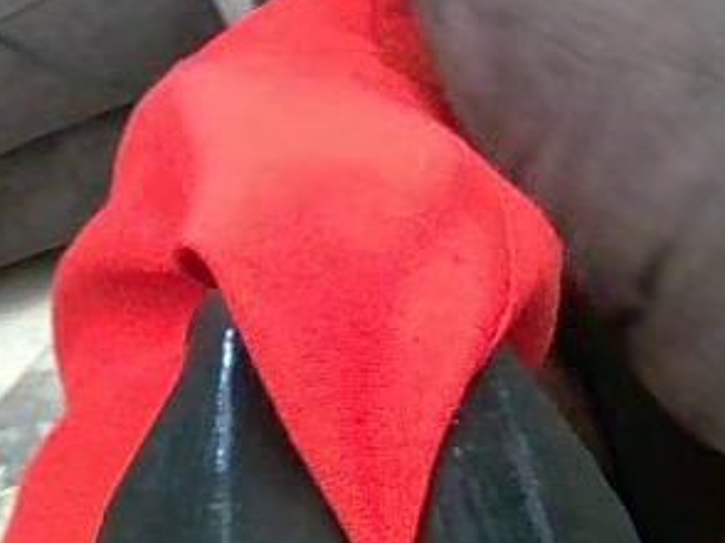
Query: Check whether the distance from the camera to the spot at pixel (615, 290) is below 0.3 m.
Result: yes
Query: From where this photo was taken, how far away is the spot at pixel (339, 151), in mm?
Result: approximately 83 mm
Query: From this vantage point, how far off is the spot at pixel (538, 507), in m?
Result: approximately 0.064 m
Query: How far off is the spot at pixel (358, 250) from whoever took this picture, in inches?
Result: approximately 2.9 in
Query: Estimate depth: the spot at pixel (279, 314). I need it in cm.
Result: approximately 6.8 cm
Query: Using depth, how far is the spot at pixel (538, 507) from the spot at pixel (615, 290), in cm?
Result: approximately 16.7 cm
